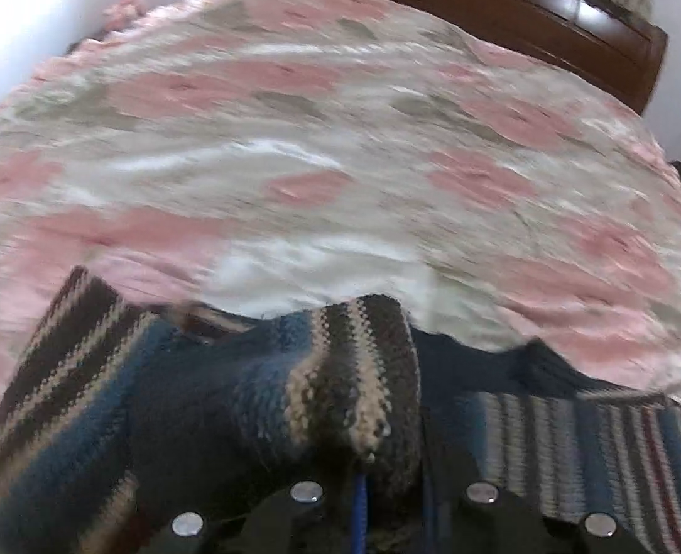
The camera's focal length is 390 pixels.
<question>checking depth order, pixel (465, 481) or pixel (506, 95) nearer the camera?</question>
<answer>Pixel (465, 481).</answer>
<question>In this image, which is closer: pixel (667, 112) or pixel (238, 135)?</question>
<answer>Pixel (238, 135).</answer>
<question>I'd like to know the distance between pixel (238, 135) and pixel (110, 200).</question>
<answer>About 176 mm.</answer>
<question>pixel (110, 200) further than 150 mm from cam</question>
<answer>Yes.</answer>
